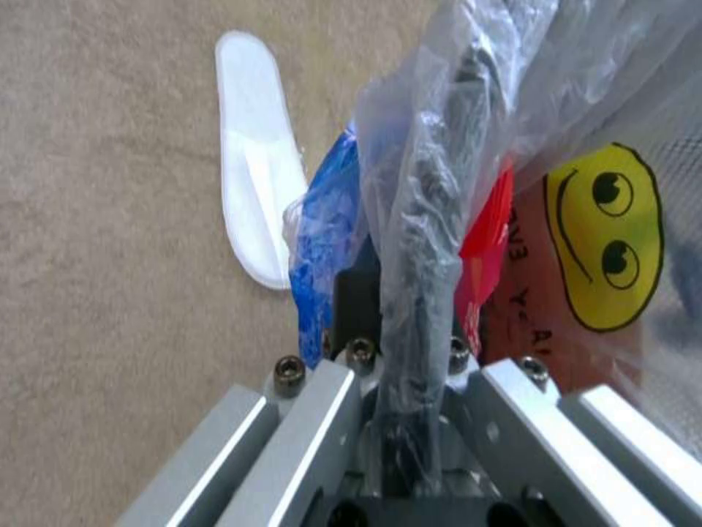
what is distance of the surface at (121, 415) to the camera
29.1cm.

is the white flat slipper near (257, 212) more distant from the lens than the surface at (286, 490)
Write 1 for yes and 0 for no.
1

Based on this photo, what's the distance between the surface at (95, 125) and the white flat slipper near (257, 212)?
16.7cm.

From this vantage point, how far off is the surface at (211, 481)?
6.5cm.

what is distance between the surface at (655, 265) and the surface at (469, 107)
15.8cm.

